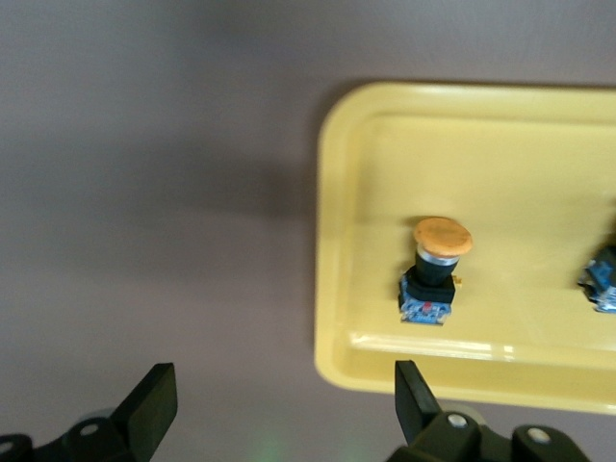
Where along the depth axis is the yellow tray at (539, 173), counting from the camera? Roughly 240 mm
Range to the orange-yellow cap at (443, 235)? Roughly 250 mm
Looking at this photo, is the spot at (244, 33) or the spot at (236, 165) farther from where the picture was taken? The spot at (236, 165)
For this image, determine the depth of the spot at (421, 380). Roughly 129 mm
